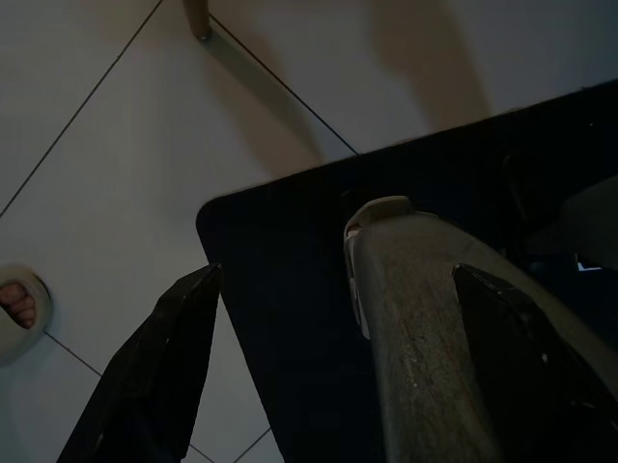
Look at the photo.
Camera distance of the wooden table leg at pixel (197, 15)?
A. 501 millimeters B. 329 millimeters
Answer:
A
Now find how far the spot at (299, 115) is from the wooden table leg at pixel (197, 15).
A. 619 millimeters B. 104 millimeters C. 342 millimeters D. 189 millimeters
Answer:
D
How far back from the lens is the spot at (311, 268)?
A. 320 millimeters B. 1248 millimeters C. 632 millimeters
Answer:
C
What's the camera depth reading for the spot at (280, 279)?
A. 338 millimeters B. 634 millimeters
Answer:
B
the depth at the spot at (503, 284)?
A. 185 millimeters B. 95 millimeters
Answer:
B
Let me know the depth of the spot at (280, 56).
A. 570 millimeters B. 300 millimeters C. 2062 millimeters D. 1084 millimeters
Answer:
A
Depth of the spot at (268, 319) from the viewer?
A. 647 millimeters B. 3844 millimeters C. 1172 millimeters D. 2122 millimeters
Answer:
A
